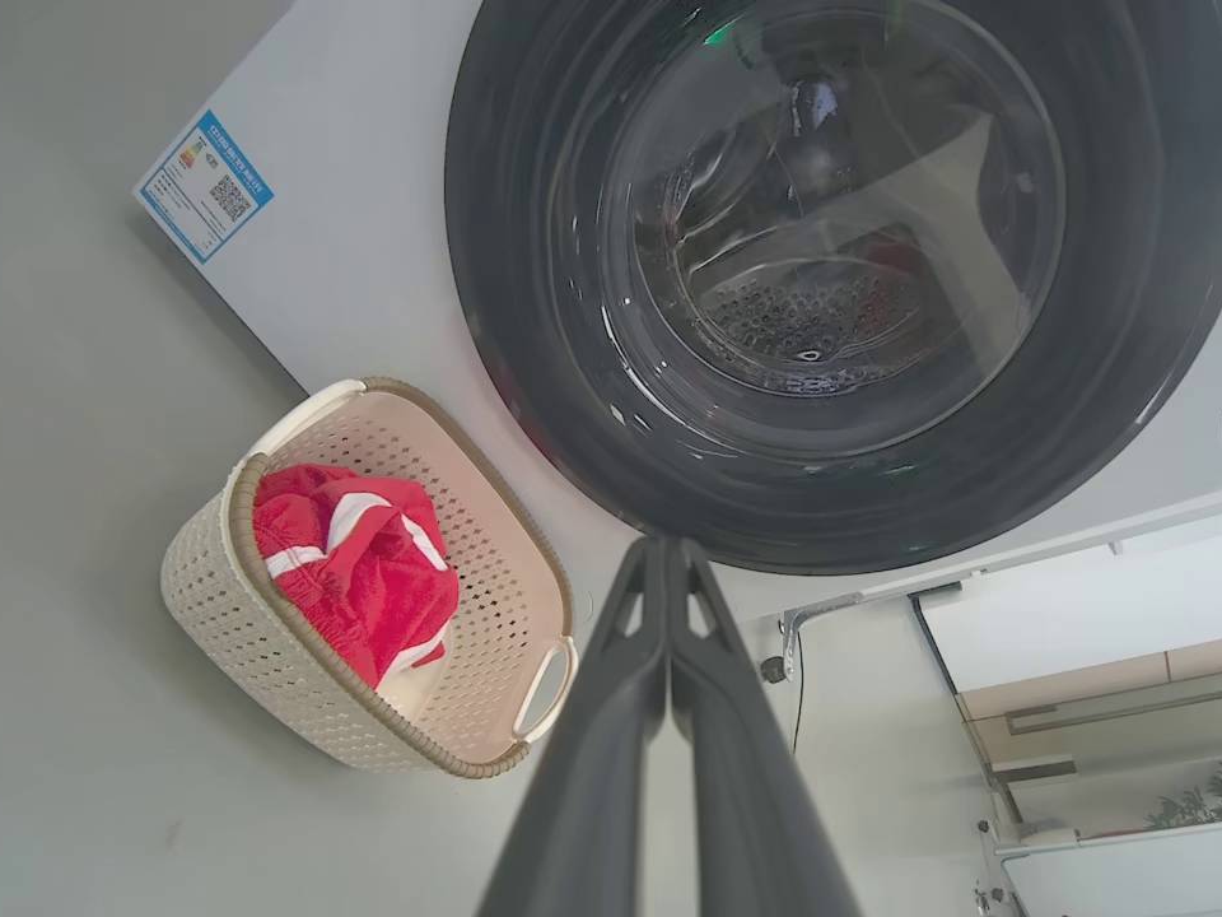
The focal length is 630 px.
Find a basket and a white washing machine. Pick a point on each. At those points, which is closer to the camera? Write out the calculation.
Basket: at (442, 717), depth ≈ 47.9 cm
White washing machine: at (702, 227), depth ≈ 42.3 cm
Comparison: 42.3 < 47.9
Closer: white washing machine
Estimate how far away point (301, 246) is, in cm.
43.7
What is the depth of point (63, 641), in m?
0.353
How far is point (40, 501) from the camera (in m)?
0.367
